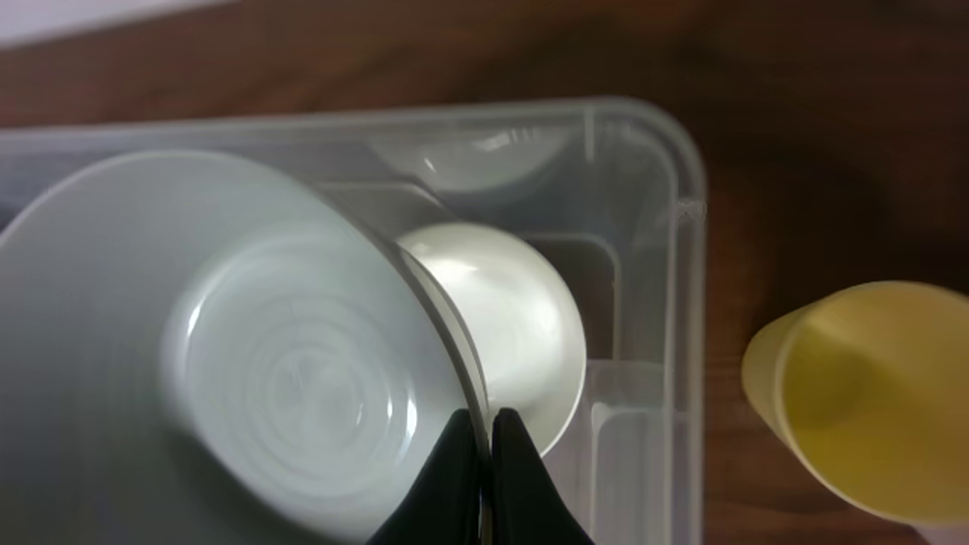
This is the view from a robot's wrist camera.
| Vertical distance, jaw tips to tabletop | 182 mm |
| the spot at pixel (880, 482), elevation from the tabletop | 71 mm |
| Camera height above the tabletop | 277 mm |
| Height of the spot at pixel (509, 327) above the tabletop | 52 mm |
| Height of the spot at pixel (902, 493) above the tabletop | 77 mm |
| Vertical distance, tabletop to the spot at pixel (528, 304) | 55 mm |
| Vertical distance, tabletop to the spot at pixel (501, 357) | 51 mm |
